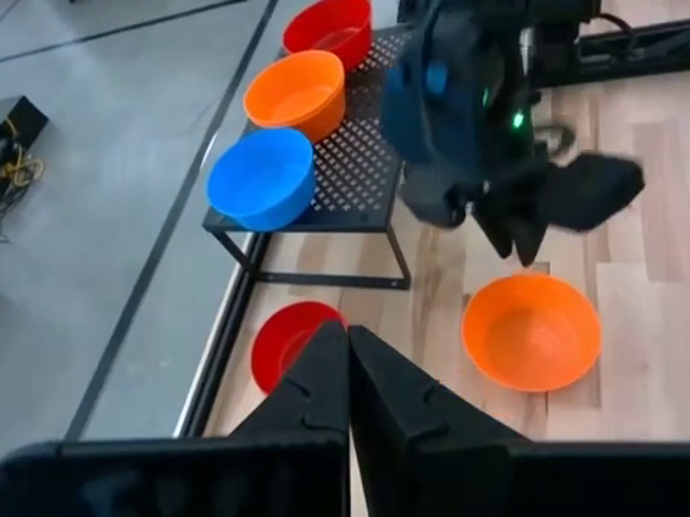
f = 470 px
What's the range from the camera to pixel (148, 414)?
Options: 259cm | 161cm
161cm
If I drew a straight line from pixel (674, 206) to pixel (332, 335), how long would it be?
Options: 108cm | 382cm | 57cm | 203cm
57cm
what depth is pixel (617, 191) at
Options: 20cm | 32cm | 50cm | 78cm
32cm
I need to know which of pixel (128, 283) and pixel (674, 206) is farther from the camera.
Options: pixel (674, 206) | pixel (128, 283)
pixel (128, 283)
Tell me the distance from the camera to pixel (590, 319).
Options: 99cm | 23cm | 204cm | 48cm
48cm
